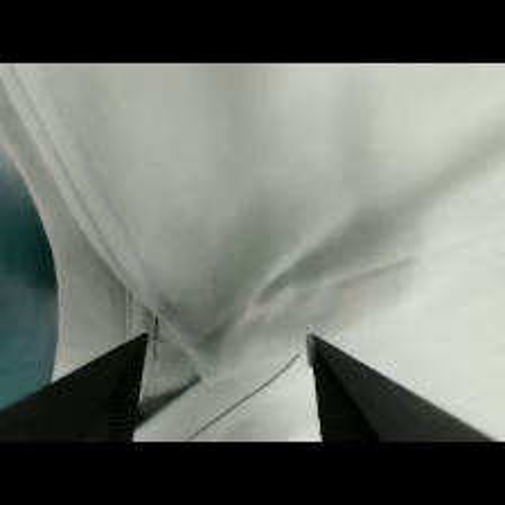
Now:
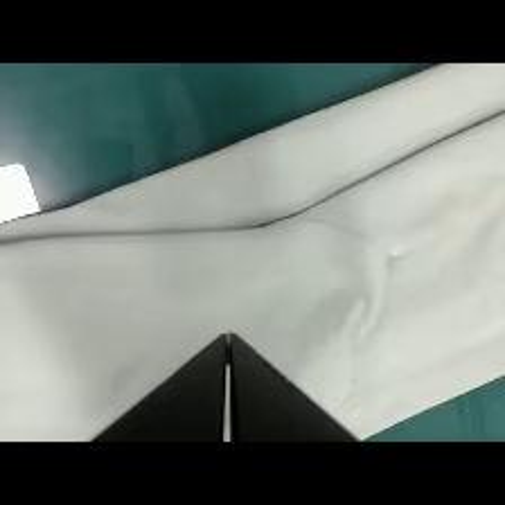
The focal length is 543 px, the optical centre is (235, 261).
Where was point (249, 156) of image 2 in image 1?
out of view
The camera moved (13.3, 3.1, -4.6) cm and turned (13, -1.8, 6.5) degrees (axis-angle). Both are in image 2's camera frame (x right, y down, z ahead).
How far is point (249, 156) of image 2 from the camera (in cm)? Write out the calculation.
Same point in image 1: out of view, so can't triangulate
Depth ≈ 23.9 cm
